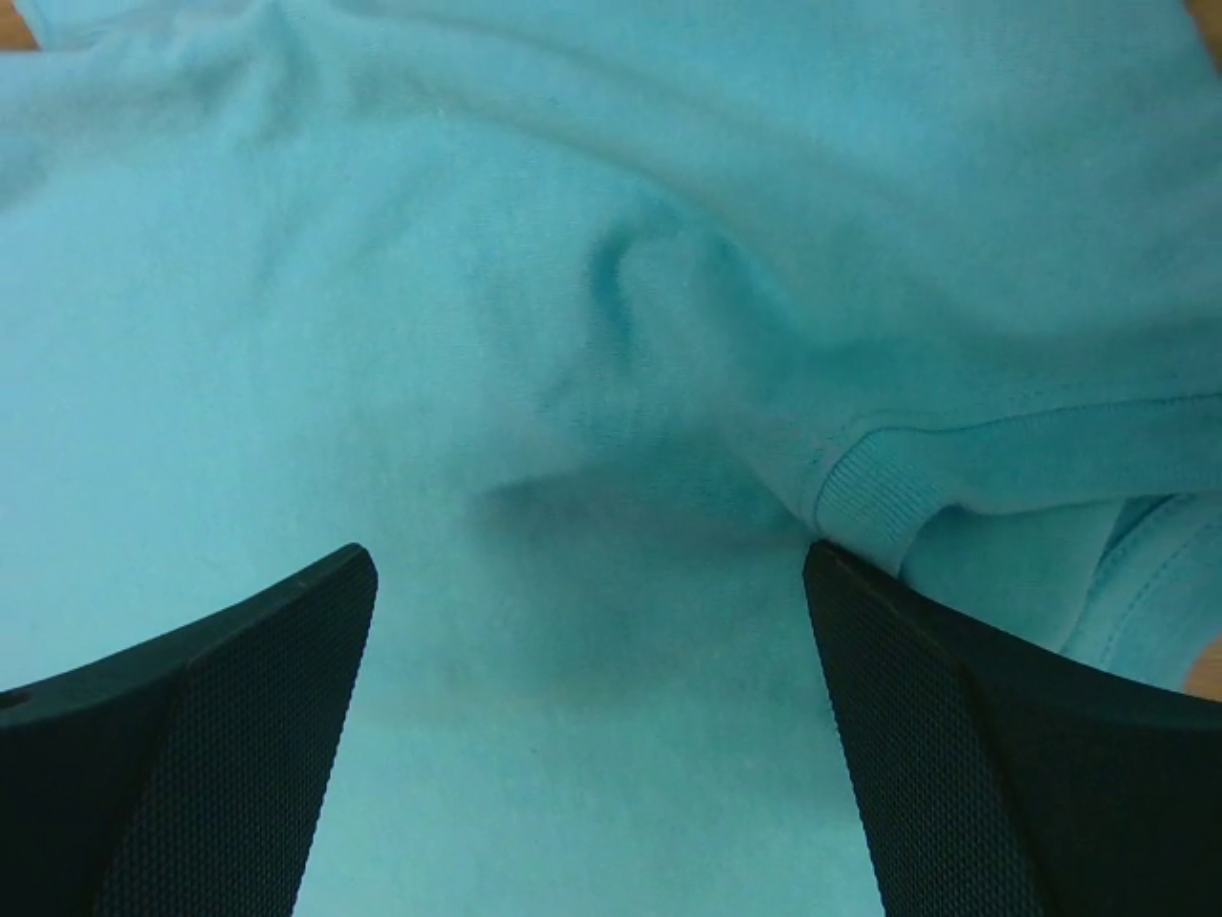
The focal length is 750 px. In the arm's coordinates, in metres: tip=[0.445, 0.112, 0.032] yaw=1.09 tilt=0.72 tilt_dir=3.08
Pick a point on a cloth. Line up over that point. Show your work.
Cloth: at (579, 306)
Spot straight below the gripper: (609, 540)
Offset right in the image: about -0.004 m
Offset up in the image: about 0.050 m
Image right, in the arm's axes = (cos(yaw), sin(yaw)) = (cos(1.09), sin(1.09)) = (0.462, 0.887)
Image up, in the arm's axes = (-sin(yaw), cos(yaw)) = (-0.887, 0.462)
Move = offset right * image right + offset up * image up = -0.004 * (0.462, 0.887) + 0.050 * (-0.887, 0.462) = (-0.046, 0.020) m
New position = tip + move = (0.445, 0.112) + (-0.046, 0.020) = (0.399, 0.132) m
Length of the move = sqrt((-0.046)^2 + 0.020^2) = 0.050 m
Lined up before moving (within 0.02 m)? 0.050 >= 0.02, so no
